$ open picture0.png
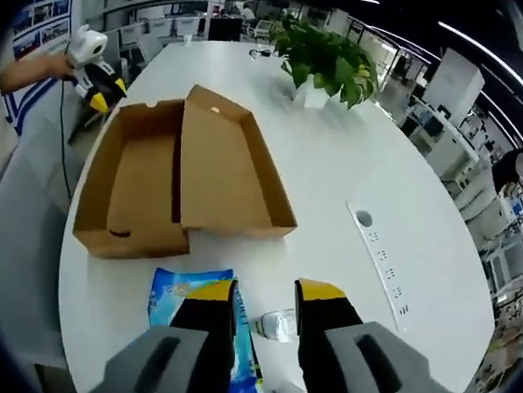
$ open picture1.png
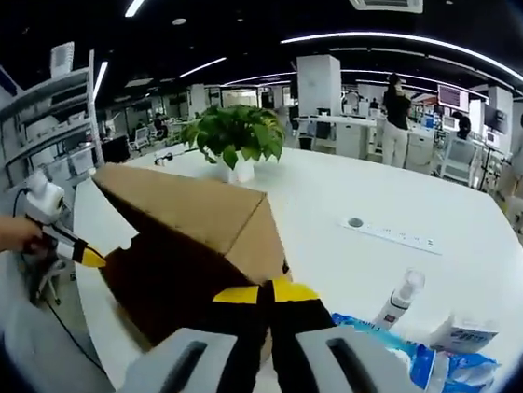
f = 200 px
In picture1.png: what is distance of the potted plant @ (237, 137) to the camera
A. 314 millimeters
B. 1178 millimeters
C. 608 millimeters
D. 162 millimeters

C.

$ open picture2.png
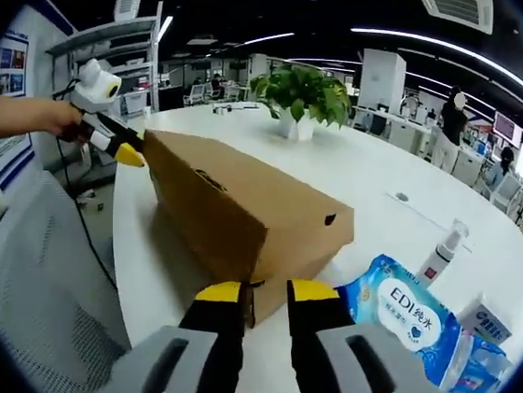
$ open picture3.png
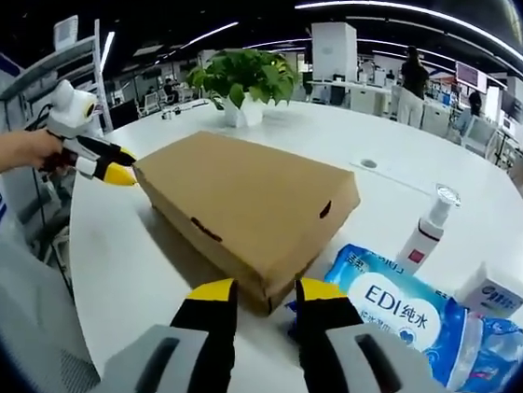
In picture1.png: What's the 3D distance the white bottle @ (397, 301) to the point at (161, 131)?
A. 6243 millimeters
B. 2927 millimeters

A.

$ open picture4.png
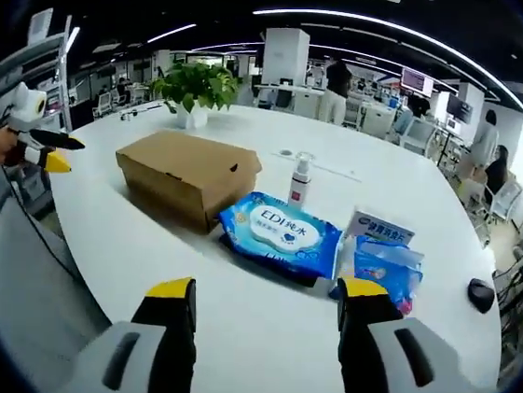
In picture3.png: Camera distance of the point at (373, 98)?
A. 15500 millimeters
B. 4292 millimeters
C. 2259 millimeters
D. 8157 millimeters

C.

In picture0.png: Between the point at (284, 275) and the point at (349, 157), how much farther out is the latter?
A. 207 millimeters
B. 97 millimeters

A.

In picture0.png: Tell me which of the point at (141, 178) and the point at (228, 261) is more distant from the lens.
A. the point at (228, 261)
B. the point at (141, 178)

B.

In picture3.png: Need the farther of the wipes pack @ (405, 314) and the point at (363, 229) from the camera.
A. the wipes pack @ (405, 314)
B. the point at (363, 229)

B.

